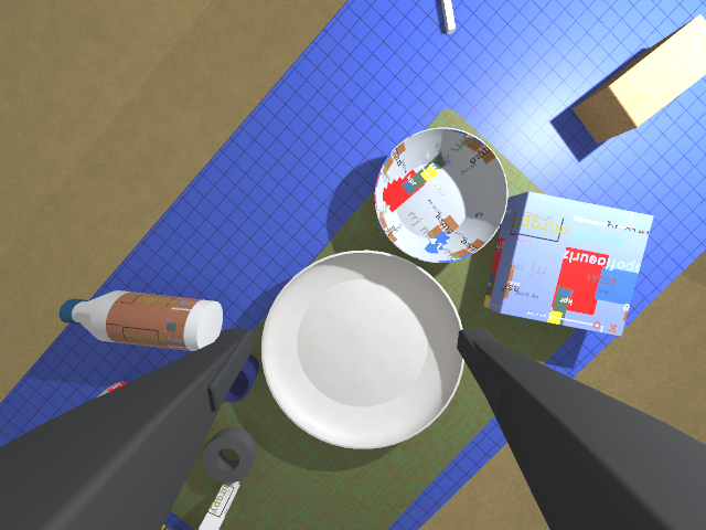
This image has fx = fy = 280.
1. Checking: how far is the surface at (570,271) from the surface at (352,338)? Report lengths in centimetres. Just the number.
27.4
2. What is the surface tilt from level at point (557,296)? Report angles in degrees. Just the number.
0
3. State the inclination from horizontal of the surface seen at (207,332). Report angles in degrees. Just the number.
90
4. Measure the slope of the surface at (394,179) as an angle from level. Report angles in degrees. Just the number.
48
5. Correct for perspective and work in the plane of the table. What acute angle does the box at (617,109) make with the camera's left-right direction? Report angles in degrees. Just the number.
38
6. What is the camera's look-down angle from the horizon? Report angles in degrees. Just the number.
86
